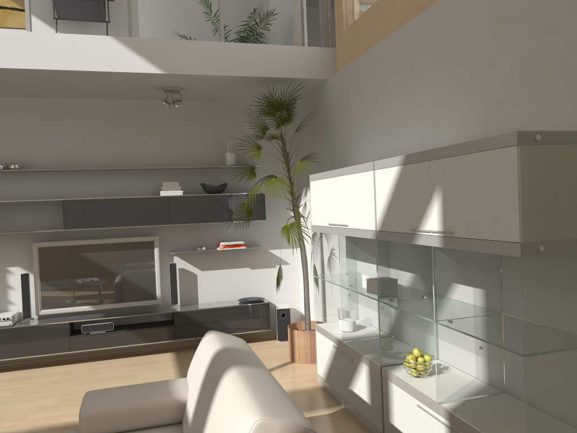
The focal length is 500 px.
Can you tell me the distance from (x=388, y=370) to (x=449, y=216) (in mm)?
1163

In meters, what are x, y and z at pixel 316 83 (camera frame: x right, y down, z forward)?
(0.28, -1.31, 4.95)

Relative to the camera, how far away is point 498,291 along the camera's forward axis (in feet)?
8.42

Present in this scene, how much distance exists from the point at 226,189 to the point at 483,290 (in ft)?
11.7

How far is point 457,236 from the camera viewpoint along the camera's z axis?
2.26 meters

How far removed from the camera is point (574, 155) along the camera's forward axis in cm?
194

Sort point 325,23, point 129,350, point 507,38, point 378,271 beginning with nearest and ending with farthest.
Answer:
point 507,38
point 378,271
point 325,23
point 129,350

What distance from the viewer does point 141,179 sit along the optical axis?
17.6ft

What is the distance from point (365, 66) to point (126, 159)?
276 cm

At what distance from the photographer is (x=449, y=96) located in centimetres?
293

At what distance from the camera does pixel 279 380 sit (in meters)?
4.32

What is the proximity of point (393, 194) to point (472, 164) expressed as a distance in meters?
0.71

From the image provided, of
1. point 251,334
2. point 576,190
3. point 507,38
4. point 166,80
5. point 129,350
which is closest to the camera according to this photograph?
point 576,190

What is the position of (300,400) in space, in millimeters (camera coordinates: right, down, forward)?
(90, 1422, 3875)

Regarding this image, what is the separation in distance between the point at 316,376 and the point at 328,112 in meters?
2.44

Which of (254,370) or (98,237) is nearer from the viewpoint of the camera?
(254,370)

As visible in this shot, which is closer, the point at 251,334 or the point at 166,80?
the point at 166,80

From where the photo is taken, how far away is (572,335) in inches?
76.5

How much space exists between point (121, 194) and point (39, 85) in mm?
1312

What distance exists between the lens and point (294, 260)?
586 cm

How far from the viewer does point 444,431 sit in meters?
2.43

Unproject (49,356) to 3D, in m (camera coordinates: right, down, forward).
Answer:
(-2.45, 1.43, 5.12)

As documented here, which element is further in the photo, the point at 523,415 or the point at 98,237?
the point at 98,237
